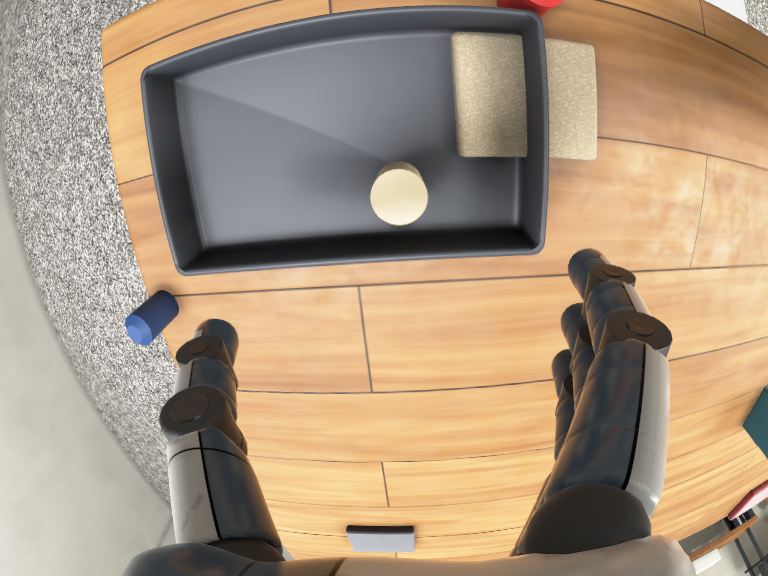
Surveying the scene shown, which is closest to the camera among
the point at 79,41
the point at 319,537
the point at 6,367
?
the point at 319,537

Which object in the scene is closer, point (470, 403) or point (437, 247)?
point (437, 247)

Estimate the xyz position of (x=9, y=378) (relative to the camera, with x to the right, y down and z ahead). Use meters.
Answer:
(-1.954, 0.472, 1.035)

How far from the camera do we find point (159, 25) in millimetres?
212

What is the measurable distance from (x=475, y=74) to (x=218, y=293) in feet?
1.00

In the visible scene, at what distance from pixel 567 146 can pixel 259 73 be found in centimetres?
25.3

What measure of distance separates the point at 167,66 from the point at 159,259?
0.643 feet

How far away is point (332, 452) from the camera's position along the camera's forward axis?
42.5cm

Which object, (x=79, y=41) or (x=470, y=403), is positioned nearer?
(x=470, y=403)

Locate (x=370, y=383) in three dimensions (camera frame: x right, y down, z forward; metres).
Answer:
(-0.014, 0.102, 0.368)

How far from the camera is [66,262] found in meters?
1.22

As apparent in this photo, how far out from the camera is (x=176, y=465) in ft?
0.22

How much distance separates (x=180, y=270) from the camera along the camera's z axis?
0.26 meters

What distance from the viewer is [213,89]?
0.24 metres

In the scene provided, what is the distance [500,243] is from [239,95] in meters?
0.24

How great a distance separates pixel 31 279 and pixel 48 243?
1.138 feet

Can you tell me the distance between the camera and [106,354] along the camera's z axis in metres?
1.45

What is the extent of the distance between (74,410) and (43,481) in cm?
51.6

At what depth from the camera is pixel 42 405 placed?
123.5cm

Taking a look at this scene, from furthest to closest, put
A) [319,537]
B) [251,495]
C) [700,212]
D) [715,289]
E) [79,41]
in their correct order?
1. [79,41]
2. [319,537]
3. [715,289]
4. [700,212]
5. [251,495]

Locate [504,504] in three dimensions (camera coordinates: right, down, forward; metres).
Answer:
(0.199, 0.357, 0.480)

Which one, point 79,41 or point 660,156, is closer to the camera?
point 660,156

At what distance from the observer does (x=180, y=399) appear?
86mm
